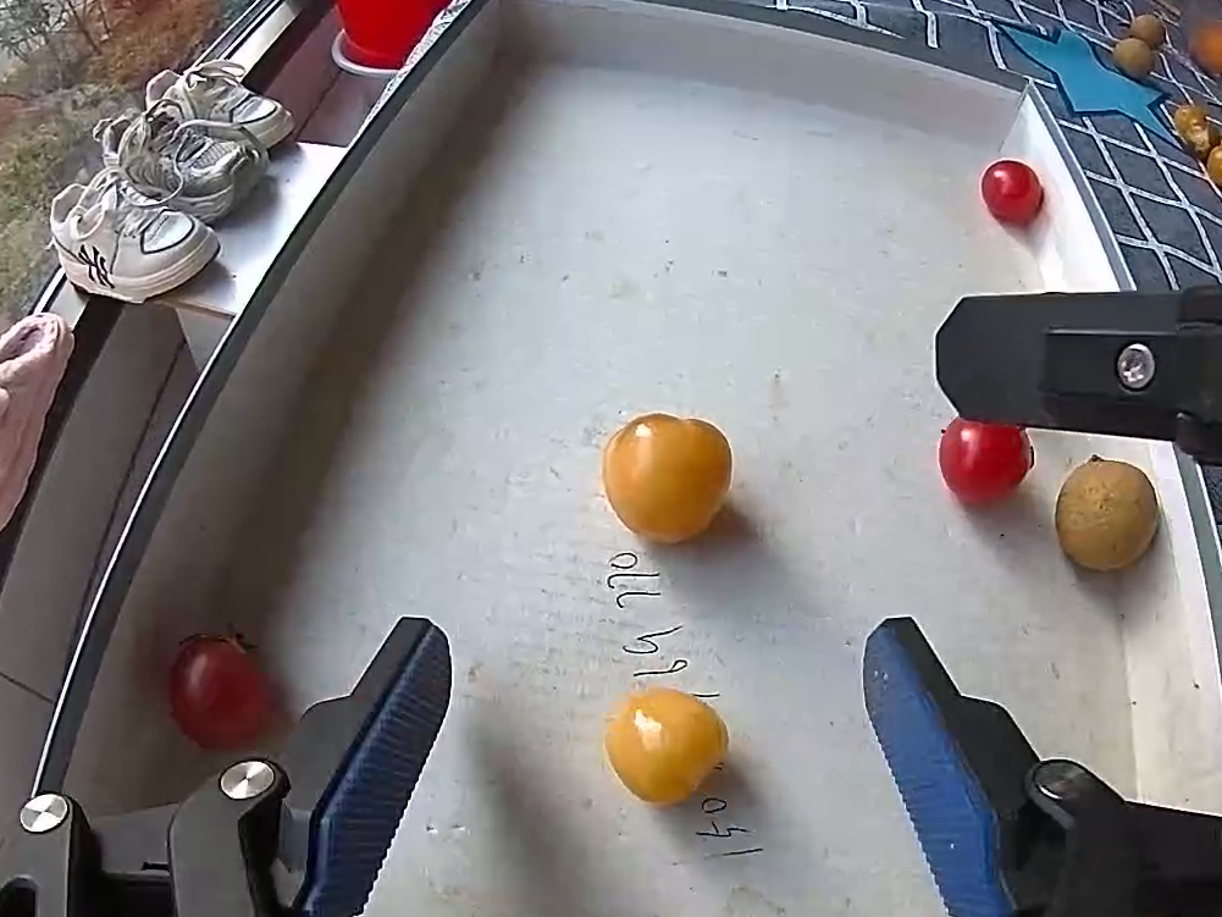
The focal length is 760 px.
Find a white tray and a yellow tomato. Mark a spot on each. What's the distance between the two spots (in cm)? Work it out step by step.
White tray: at (611, 206), depth ≈ 21.2 cm
Yellow tomato: at (664, 471), depth ≈ 13.6 cm
Offset across the image ≈ 7.4 cm
Depth offset = 21.2 - 13.6 = 7.6 cm
Distance = √(offset across the image² + depth offset²) = √(7.4² + 7.6²) = 10.6 cm
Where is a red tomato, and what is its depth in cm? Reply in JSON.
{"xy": [984, 460], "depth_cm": 15.3}
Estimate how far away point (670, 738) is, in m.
0.113
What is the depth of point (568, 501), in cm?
15.5
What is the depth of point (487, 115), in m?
0.236
